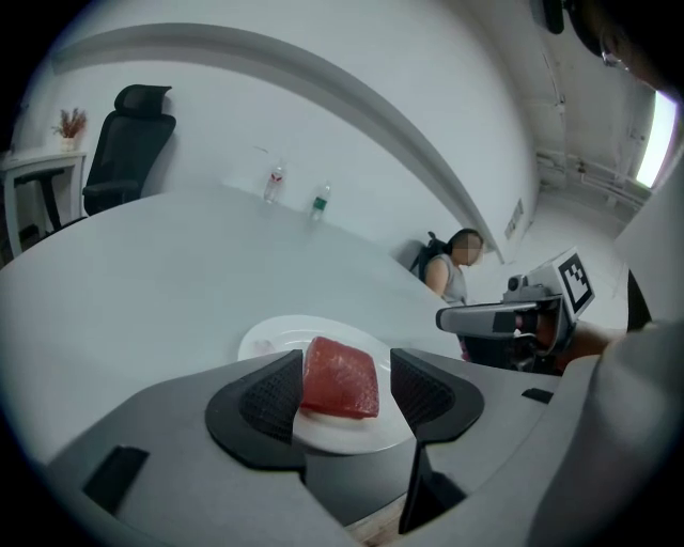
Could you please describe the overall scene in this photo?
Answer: A gripper is reaching towards a reddish block that looks like raw meat or fish, resting on a white plate on a large pale table. Two clear bottles stand towards the far side of the table, with a black chair and a small plant beyond on the left. On the right, a person is sitting in the background, and a second gripper-like device can be seen closer to the camera.
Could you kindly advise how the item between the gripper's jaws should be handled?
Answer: Please grip it gently from both sides, as it looks soft and could be squashed or slip.
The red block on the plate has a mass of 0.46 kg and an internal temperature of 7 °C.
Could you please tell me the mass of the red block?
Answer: 0.46 kg
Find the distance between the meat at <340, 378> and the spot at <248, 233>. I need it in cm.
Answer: approx. 32.7 cm
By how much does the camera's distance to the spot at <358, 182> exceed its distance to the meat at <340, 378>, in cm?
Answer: approx. 76.5 cm
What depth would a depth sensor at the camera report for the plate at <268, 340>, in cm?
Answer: approx. 12.1 cm
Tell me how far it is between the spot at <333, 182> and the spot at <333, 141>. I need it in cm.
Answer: approx. 22.0 cm
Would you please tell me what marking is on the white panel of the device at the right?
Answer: A black and white square-block marker
